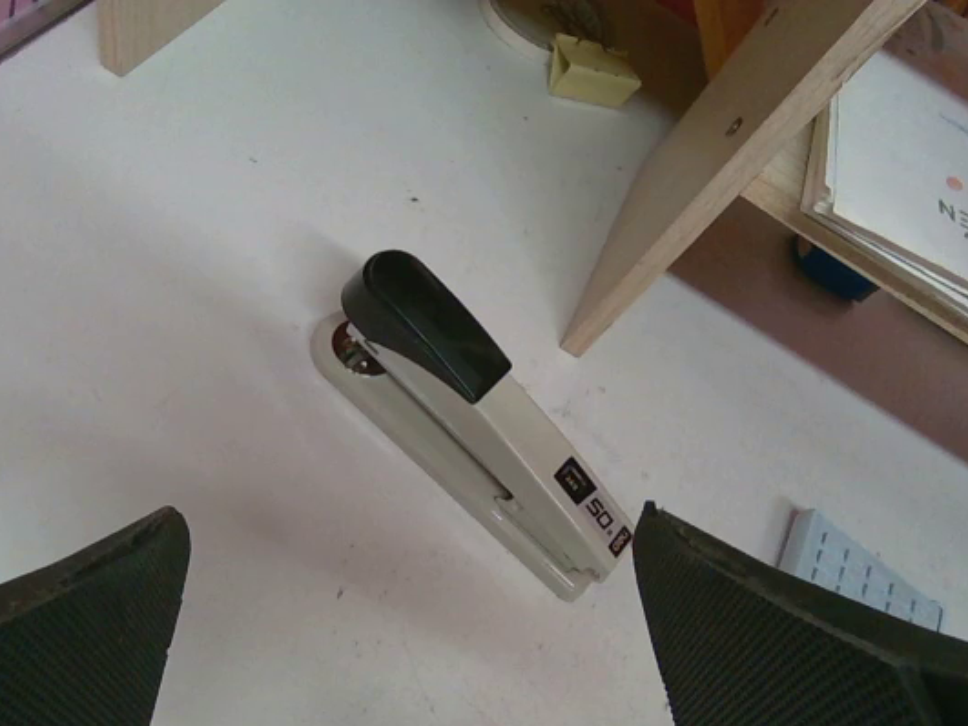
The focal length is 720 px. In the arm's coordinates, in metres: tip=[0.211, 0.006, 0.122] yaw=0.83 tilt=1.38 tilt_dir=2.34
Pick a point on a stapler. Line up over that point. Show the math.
Stapler: pixel (407, 354)
Going straight down, the gripper lands at: (301, 640)
Error right in the picture ≈ 0.023 m
Error up in the picture ≈ 0.094 m
Picture right, in the arm's axes = (cos(yaw), sin(yaw)) = (cos(0.83), sin(0.83)) = (0.675, 0.738)
Picture up, in the arm's axes = (-sin(yaw), cos(yaw)) = (-0.738, 0.675)
Move = error right · picture right + error up · picture up = 0.023 · (0.675, 0.738) + 0.094 · (-0.738, 0.675) = (-0.054, 0.080) m
New position = tip + move = (0.211, 0.006) + (-0.054, 0.080) = (0.157, 0.086) m
Distance to move = √((-0.054)² + 0.080²) = 0.097 m
Lined up before the move (within 0.02 m)? 0.097 ≥ 0.02, so no
